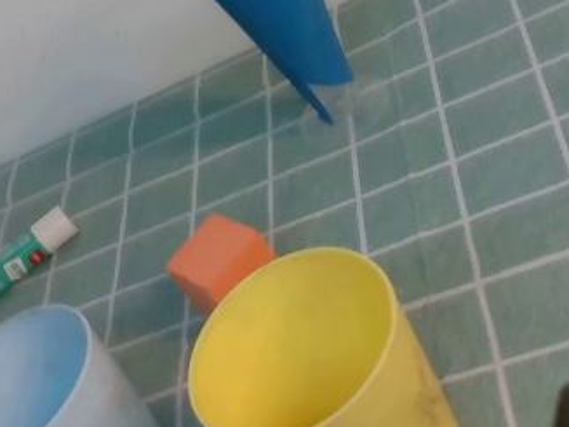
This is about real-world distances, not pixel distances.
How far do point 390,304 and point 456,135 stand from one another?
0.151m

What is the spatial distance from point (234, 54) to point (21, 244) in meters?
0.151

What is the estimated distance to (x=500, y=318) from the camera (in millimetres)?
376

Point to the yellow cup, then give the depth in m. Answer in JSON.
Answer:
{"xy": [326, 389], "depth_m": 0.360}

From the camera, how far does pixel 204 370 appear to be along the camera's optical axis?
330 millimetres

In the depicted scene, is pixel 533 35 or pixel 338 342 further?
pixel 533 35

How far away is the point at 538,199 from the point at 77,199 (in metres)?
0.244

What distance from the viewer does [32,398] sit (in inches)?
15.60

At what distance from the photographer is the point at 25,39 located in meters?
0.550

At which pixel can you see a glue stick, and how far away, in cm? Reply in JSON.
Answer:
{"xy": [13, 264], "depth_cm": 50.9}

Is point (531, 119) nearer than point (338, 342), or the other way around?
point (338, 342)

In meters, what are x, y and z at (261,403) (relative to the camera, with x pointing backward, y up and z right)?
(-0.347, -0.062, -0.008)

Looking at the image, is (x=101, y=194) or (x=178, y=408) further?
(x=101, y=194)

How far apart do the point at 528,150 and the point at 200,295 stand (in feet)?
0.458

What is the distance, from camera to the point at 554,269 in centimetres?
37.8

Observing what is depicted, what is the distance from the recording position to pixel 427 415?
0.320 metres

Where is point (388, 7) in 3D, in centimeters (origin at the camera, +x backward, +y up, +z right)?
(-52.0, 10.1, 5.1)

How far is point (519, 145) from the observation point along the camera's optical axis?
422 mm

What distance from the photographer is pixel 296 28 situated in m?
0.443
